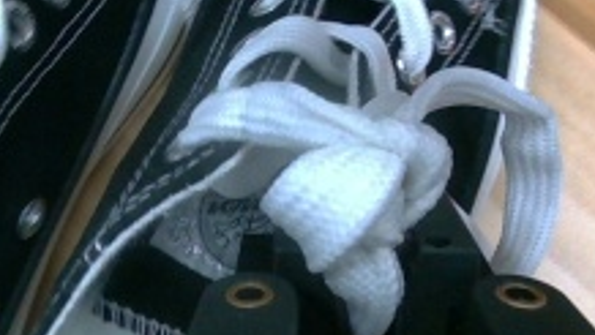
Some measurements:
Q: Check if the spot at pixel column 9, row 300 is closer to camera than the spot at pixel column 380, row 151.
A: no
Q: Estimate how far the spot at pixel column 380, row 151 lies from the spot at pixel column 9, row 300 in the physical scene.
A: 8.8 cm
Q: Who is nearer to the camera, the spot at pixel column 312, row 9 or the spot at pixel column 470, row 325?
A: the spot at pixel column 470, row 325
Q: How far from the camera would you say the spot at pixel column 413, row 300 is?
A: 7.9 cm
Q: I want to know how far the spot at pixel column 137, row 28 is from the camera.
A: 14.8 cm
